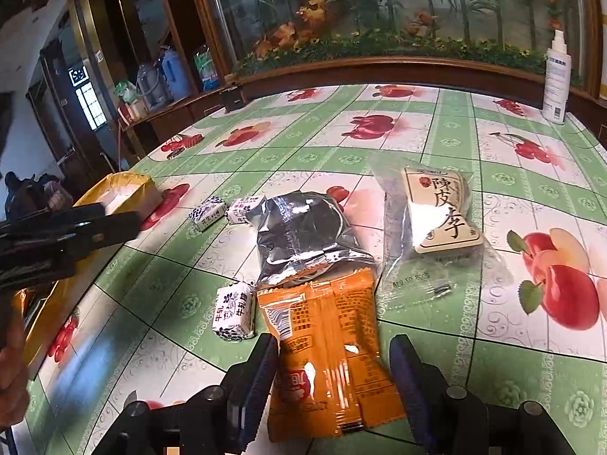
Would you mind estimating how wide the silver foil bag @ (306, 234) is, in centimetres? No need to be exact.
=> approximately 6 centimetres
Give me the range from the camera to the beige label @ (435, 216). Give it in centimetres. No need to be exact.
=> approximately 14 centimetres
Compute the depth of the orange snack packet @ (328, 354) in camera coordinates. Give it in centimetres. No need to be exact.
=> approximately 12 centimetres
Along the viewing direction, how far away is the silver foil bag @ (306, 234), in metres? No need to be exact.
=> approximately 0.16 metres
